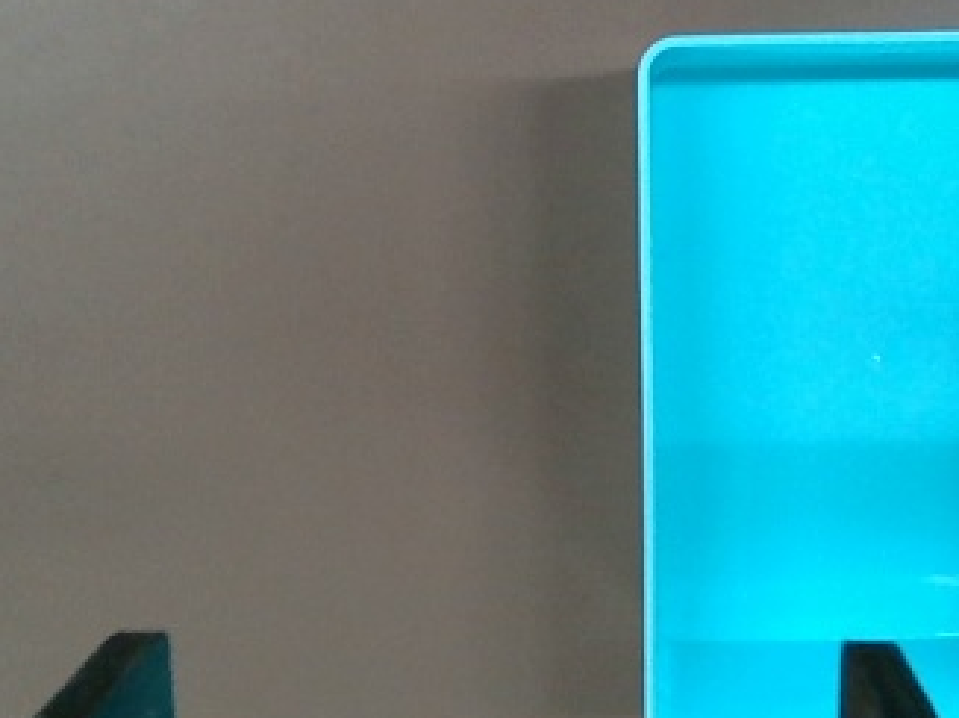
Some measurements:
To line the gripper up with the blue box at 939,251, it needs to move 188 millimeters right.
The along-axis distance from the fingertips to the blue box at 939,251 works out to 401 millimeters.
